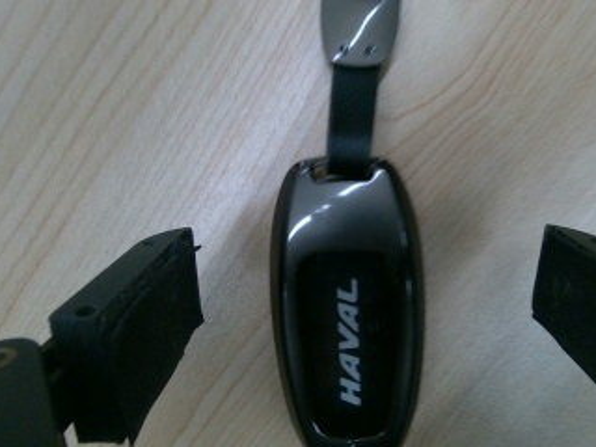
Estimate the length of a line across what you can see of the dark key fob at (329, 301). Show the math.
Actual size ≈ 3.9 cm
Endpoints: (272, 301), (421, 301)
Size in pixels = 421 − 272 = 149 px
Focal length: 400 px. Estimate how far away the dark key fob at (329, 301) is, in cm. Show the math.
Distance = focal length × actual size / size in pixels = 400 × 3.9 / 149 = 10.5 cm
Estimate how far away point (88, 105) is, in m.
0.116
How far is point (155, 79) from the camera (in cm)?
11.5
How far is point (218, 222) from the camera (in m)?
0.119
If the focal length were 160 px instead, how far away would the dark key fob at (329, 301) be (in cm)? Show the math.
Distance = focal length × actual size / size in pixels = 160 × 3.9 / 149 = 4.2 cm
